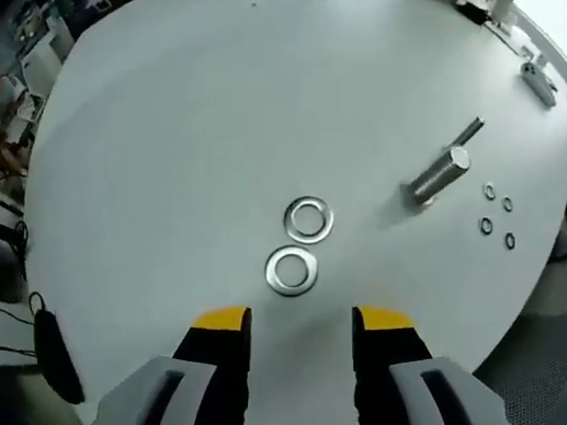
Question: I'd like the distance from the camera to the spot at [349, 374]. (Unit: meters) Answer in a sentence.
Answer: In camera coordinates, the spot at [349, 374] has a depth of 0.134 meters.

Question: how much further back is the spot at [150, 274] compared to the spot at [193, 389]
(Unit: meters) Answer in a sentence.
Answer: Along the optical axis, the spot at [150, 274] lies beyond the spot at [193, 389] by 0.113 meters.

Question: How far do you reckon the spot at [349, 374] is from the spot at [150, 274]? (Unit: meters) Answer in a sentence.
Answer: Measured point to point, the spot at [349, 374] and the spot at [150, 274] are 0.168 meters apart.

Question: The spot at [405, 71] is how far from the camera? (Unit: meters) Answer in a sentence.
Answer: The spot at [405, 71] appears at a camera distance of 0.223 meters.

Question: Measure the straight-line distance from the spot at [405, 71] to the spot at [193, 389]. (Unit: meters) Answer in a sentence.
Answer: As the crow flies, the spot at [405, 71] to the spot at [193, 389] is 0.335 meters.

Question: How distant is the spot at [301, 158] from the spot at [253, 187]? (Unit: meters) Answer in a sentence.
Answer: Going straight from the spot at [253, 187] to the spot at [301, 158] covers 0.045 meters.

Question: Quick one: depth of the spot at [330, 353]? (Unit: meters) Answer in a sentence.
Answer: The z-distance from the camera to the spot at [330, 353] is 0.140 meters.

